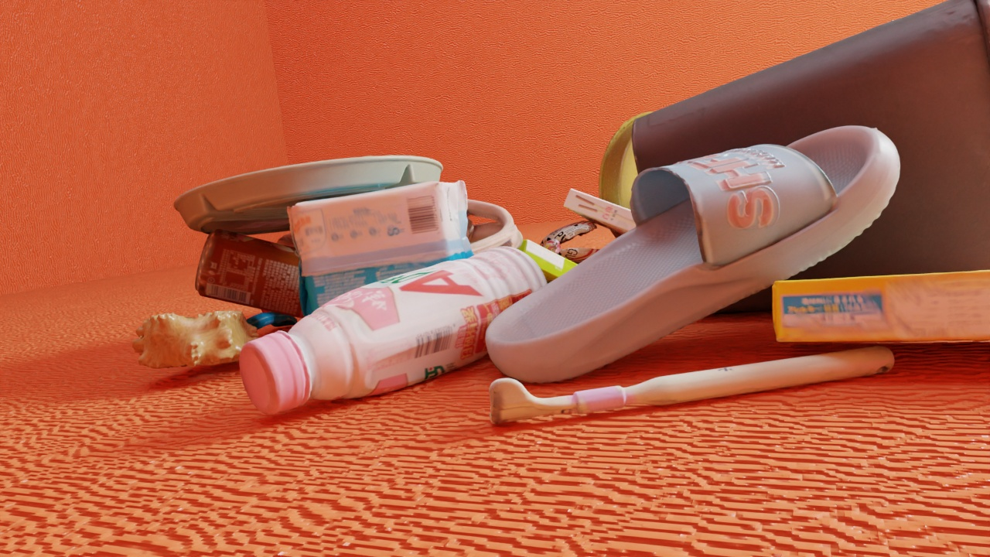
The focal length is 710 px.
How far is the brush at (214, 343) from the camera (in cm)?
59.5
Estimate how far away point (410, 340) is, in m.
0.394
